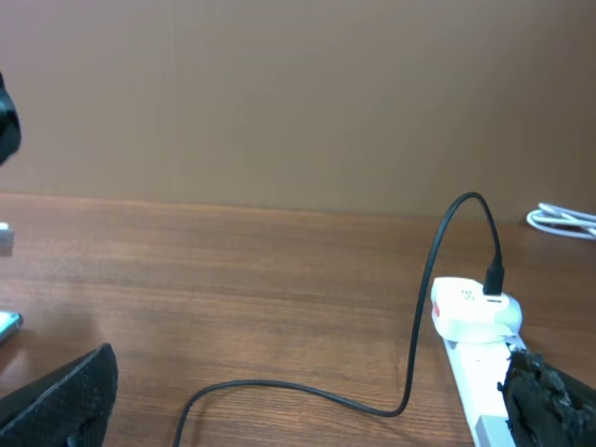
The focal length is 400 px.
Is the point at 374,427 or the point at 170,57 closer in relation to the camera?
the point at 374,427

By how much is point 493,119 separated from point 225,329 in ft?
1.520

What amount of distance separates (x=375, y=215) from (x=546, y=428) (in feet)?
1.835

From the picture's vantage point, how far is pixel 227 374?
1.102 feet

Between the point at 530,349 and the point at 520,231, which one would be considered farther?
the point at 520,231

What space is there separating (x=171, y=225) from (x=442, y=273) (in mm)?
373

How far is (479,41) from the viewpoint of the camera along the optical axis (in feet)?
1.711

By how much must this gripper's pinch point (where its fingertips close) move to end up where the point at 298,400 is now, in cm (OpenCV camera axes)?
(-0.2, 10.3, 21.9)

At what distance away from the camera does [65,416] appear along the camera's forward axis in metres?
0.077

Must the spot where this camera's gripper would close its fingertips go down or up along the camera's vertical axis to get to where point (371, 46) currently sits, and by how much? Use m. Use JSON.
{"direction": "up", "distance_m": 0.273}

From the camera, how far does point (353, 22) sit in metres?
0.526

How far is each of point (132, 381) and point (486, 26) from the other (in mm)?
571

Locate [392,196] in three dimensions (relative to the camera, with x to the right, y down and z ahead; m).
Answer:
(0.149, -0.042, 0.626)

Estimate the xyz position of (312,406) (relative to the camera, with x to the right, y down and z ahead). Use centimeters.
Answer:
(1.1, 14.0, 30.8)

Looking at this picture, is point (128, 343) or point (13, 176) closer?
point (128, 343)

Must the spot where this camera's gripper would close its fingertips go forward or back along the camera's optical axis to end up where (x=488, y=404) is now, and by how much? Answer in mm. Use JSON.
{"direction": "forward", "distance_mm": 186}

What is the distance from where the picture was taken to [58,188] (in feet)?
2.187

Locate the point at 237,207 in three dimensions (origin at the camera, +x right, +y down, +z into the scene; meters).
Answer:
(-0.095, -0.025, 0.647)

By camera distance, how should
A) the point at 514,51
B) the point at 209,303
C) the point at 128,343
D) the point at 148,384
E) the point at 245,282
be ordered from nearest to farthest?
the point at 148,384, the point at 128,343, the point at 209,303, the point at 245,282, the point at 514,51

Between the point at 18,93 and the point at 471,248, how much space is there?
69.3 centimetres

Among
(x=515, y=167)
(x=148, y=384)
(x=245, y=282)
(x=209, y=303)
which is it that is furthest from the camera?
(x=515, y=167)

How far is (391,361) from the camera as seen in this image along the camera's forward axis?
1.154ft

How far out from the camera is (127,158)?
2.084 ft

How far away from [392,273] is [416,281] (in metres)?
0.029

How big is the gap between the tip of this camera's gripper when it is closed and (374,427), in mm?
234

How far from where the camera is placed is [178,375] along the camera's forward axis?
33.4 cm

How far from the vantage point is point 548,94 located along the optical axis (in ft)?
1.778
